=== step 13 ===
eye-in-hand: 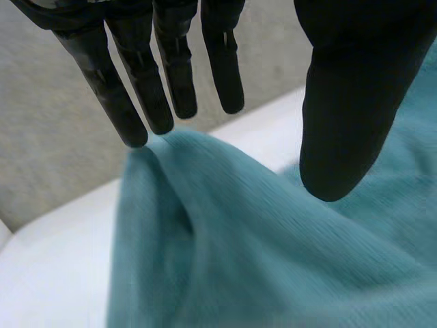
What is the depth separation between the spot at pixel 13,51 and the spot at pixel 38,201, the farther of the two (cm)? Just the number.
8.6
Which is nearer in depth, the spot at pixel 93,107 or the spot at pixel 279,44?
spot at pixel 93,107
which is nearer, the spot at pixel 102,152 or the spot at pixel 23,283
spot at pixel 23,283
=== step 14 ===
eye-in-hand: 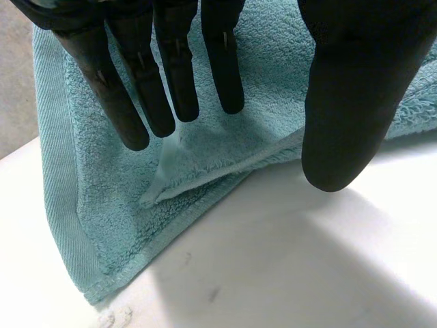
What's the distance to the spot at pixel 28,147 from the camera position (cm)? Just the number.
52.9
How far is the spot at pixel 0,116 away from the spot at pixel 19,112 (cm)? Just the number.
3.4
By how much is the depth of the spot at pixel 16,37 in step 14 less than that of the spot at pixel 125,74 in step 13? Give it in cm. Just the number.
11.7
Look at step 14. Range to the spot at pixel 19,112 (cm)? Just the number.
54.2
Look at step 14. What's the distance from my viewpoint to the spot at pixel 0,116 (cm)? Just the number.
53.0
